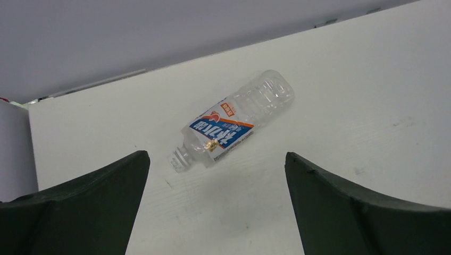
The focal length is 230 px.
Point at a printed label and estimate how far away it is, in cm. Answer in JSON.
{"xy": [221, 132], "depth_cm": 30.1}
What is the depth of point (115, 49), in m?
0.322
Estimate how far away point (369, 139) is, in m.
0.367
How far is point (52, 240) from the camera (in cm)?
6.7
